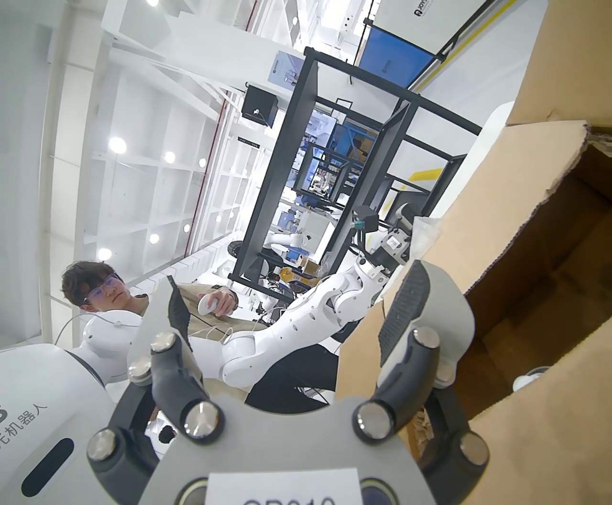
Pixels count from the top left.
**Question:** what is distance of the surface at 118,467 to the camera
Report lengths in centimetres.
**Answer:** The camera is 5.9cm from the surface at 118,467.

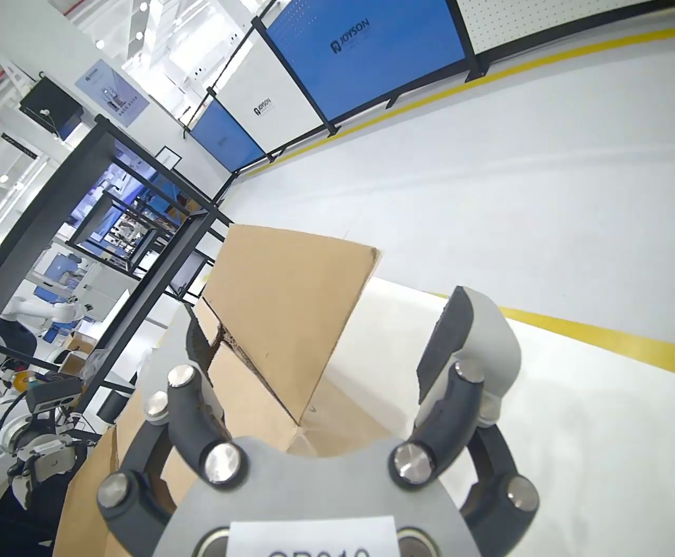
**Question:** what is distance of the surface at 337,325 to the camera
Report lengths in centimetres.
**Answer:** The camera is 16.0cm from the surface at 337,325.

